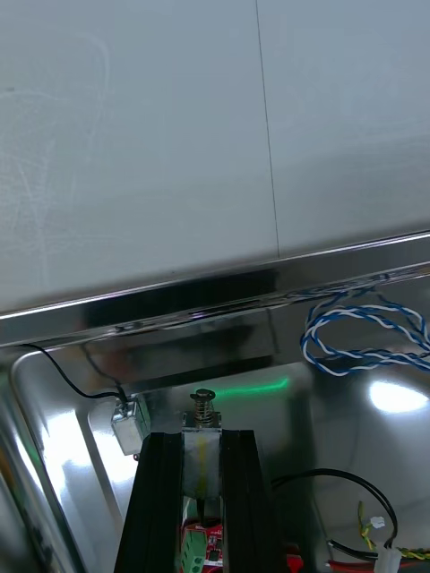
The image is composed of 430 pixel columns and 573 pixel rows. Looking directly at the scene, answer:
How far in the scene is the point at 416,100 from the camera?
13.4cm

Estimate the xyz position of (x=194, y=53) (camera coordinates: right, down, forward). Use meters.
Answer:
(-0.004, -0.080, 0.124)

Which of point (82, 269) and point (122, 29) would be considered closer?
point (122, 29)

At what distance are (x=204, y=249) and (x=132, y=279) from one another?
1.28 inches

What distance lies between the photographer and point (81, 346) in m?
0.151

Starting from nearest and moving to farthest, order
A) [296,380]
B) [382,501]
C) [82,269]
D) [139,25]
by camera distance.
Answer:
1. [139,25]
2. [82,269]
3. [296,380]
4. [382,501]

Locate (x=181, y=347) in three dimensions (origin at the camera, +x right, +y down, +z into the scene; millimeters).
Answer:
(-11, 31, 155)

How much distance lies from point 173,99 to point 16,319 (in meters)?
0.094

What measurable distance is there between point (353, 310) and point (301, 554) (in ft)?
0.488

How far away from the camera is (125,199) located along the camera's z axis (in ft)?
0.447

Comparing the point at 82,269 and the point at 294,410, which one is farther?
the point at 294,410

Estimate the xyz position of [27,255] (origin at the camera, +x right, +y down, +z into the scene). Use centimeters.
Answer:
(-7.2, -0.9, 14.0)

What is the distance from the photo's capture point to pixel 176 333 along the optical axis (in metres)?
0.152

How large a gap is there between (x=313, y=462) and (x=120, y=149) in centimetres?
17.3

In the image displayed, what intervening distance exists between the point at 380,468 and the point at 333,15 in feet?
0.682

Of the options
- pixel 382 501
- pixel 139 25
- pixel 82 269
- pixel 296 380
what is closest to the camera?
pixel 139 25

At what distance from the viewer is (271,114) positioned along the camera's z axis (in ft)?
0.430

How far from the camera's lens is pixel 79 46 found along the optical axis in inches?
4.75

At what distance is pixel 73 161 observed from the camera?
13.1cm

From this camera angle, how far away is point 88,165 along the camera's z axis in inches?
5.19

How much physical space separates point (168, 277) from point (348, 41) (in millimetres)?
111

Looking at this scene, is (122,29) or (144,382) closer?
(122,29)

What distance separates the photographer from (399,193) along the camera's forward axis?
0.470 feet
